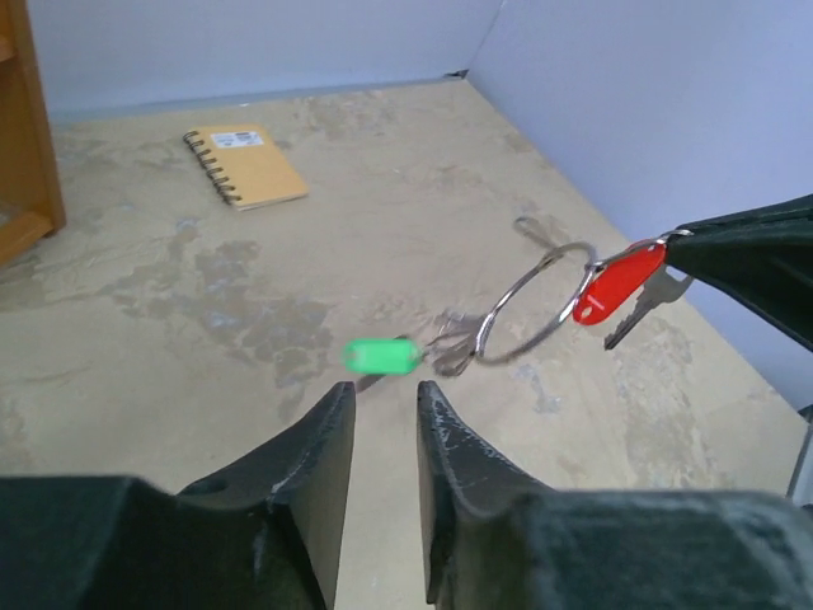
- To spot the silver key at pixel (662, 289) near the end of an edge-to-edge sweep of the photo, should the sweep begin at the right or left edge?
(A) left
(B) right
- A
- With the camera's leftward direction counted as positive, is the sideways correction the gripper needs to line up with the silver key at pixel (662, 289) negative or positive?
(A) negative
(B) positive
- A
